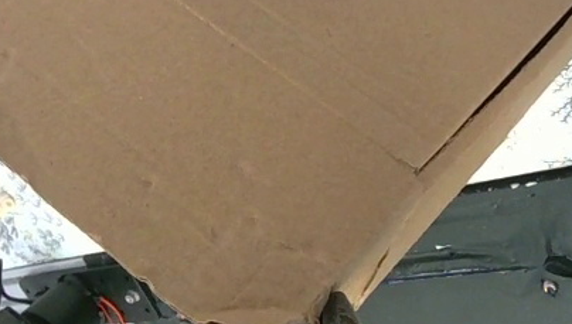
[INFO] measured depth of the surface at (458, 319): 43 cm
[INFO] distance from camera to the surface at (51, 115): 15 cm
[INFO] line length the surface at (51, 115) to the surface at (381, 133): 8 cm
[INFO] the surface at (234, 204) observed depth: 14 cm
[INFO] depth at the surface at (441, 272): 42 cm
